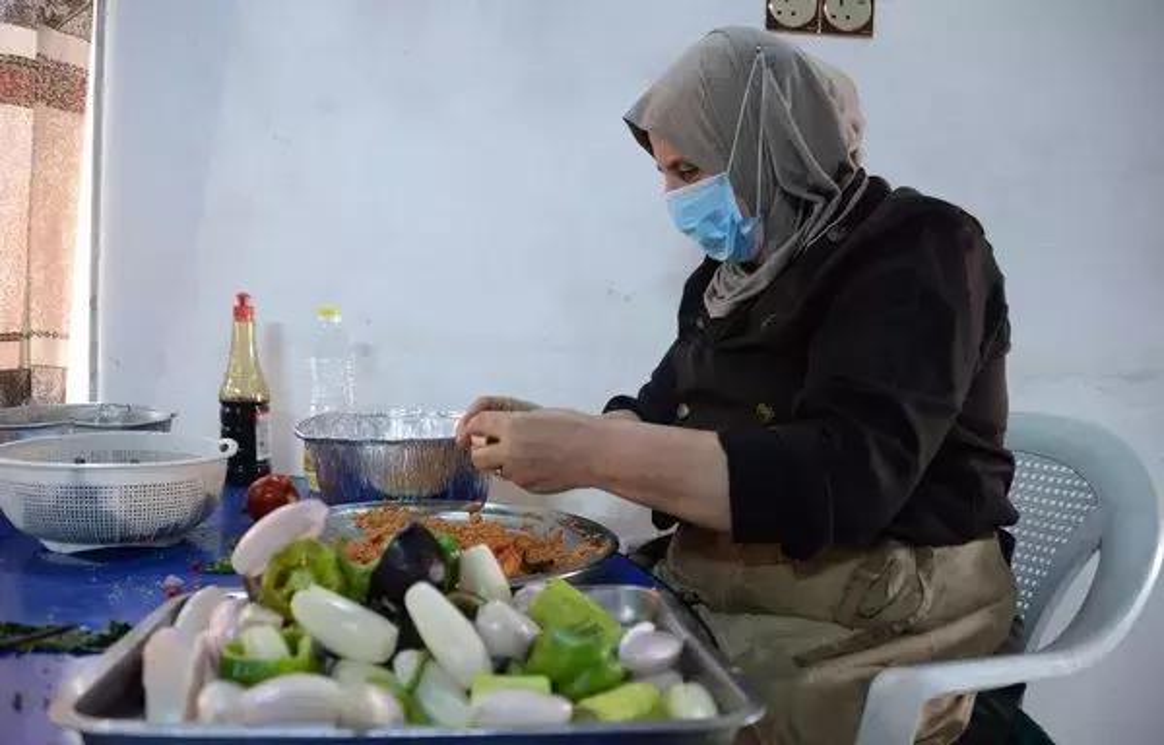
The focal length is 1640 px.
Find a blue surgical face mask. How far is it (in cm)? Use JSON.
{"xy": [714, 220], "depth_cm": 205.8}
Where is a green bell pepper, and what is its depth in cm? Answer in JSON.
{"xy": [577, 660], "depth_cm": 145.0}
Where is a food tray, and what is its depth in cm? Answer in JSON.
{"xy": [505, 518], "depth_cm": 219.6}
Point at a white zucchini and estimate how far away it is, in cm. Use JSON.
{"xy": [344, 625], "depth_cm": 145.2}
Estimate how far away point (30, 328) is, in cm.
264.7
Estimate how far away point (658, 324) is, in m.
2.870
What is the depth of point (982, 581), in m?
1.943
